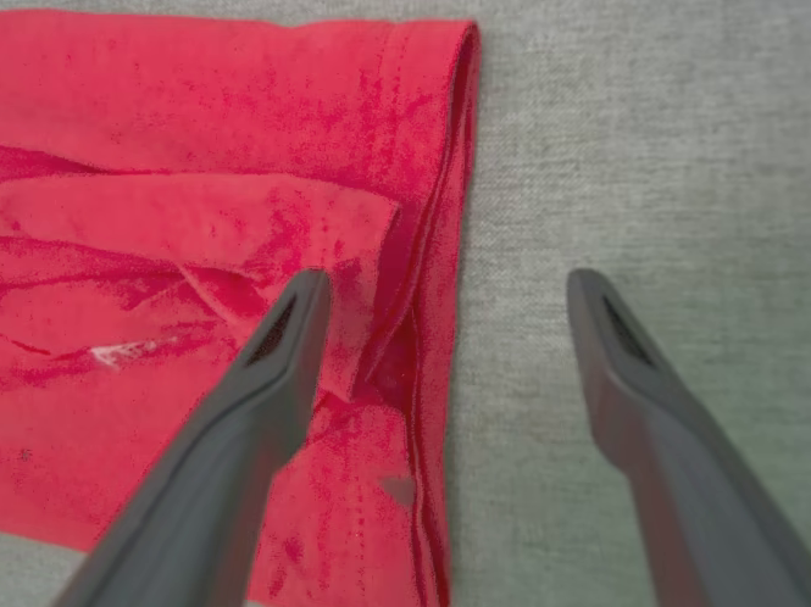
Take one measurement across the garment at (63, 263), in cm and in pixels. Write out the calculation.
True size ≈ 14.3 cm
Opposite edges: (56, 541), (70, 14)
Apparent size = √((70 − 56)² + (541 − 14)²) = 527 px
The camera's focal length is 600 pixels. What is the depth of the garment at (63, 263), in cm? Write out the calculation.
Depth = focal length × true size / apparent size = 600 × 14.3 / 527 = 16.3 cm
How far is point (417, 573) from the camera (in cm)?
12.6
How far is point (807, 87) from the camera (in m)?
0.12
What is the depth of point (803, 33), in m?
0.12
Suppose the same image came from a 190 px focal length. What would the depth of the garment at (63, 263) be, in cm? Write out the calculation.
Depth = focal length × true size / apparent size = 190 × 14.3 / 527 = 5.2 cm
